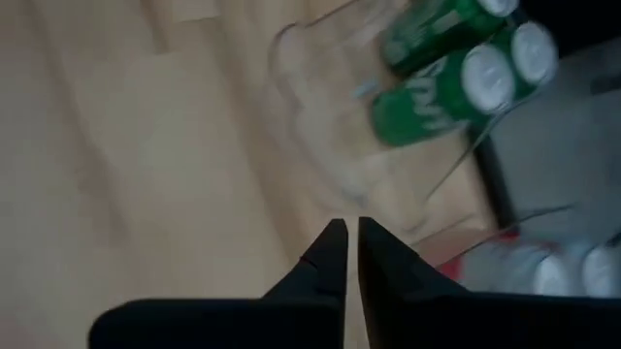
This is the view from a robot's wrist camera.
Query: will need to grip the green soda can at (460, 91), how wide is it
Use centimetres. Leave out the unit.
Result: 5.6
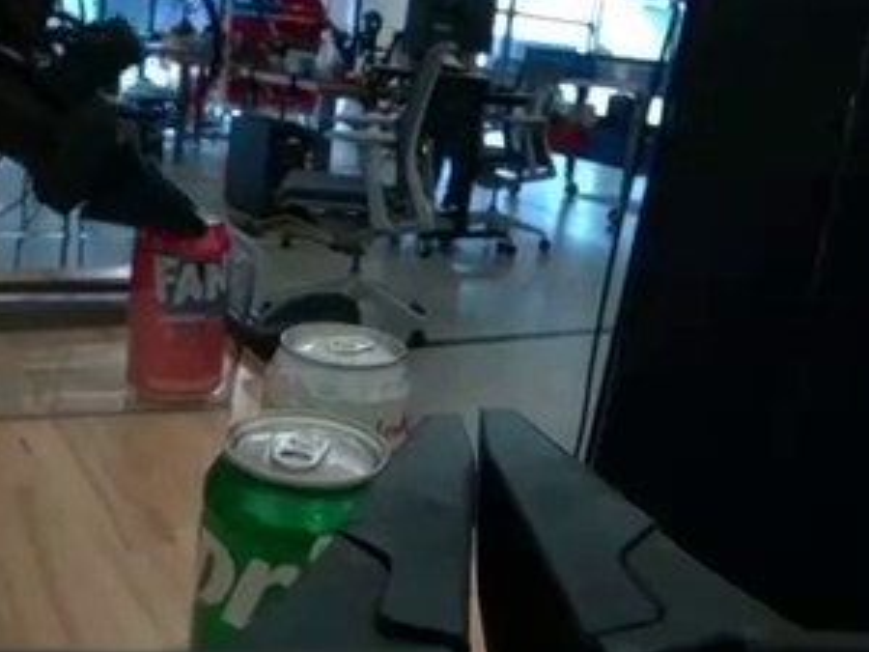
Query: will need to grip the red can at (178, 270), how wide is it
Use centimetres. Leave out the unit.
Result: 6.0
